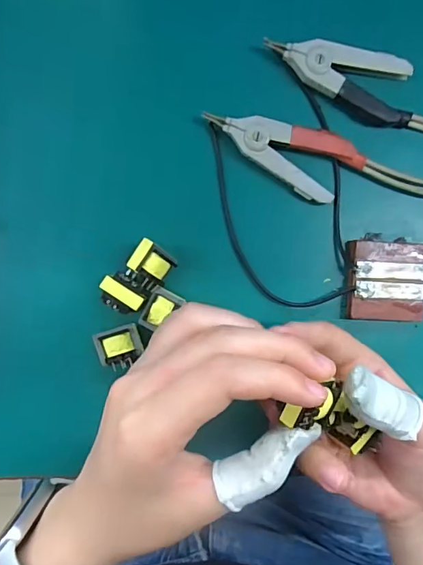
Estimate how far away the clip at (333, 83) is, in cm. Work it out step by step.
Endpoints: (265, 43), (412, 75)
Actual size ~ 8.8 cm
Size in the image = sqrt((412 - 265)**2 + (75 - 43)**2) = 150 px
Focal length ~ 460 px
Depth = focal length * actual size / size in the image = 460 * 8.8 / 150 = 27.0 cm
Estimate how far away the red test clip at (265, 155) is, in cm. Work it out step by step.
Endpoints: (203, 114), (330, 203)
Actual size ~ 9.2 cm
Size in the image = sqrt((330 - 203)**2 + (203 - 114)**2) = 155 px
Depth = focal length * actual size / size in the image = 460 * 9.2 / 155 = 27.3 cm
